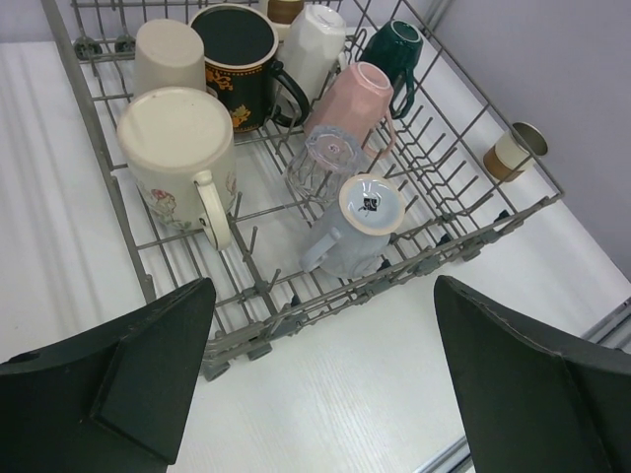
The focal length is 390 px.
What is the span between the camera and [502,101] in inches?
32.17

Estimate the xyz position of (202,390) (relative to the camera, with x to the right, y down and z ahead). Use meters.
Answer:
(-0.117, 0.152, 0.379)

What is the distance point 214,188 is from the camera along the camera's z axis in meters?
0.349

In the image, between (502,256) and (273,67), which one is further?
(502,256)

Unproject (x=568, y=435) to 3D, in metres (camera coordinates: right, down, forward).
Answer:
(0.044, 0.035, 0.067)

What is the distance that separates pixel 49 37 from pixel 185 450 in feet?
1.836

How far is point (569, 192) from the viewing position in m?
0.757

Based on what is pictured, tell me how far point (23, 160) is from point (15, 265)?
134 millimetres

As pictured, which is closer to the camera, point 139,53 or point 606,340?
point 139,53

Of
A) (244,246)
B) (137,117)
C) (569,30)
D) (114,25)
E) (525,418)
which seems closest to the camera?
(525,418)

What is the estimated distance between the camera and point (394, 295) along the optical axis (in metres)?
0.499

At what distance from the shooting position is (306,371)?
16.49 inches

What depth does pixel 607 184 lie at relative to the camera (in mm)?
699

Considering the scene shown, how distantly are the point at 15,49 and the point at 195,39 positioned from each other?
319 millimetres

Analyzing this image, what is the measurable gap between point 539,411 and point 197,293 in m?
0.103

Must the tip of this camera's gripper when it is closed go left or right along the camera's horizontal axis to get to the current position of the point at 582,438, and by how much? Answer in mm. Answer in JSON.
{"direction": "right", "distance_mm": 43}

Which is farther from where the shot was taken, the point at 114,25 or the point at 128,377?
the point at 114,25

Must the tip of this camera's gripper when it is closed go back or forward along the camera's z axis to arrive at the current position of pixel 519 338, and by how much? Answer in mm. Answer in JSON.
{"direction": "back", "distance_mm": 64}

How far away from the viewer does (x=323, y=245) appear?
1.255 ft

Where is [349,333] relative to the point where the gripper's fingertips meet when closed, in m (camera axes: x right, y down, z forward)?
(0.033, 0.095, 0.305)

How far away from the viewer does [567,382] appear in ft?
0.219

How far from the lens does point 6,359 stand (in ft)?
1.126

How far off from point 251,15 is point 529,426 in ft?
1.610

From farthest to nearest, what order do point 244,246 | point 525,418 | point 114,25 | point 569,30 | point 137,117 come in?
point 569,30, point 114,25, point 244,246, point 137,117, point 525,418

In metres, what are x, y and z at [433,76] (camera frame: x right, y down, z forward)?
(0.232, -0.330, 0.786)

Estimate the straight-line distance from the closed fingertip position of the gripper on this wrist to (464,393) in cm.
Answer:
6.1

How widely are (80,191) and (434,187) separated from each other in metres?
0.468
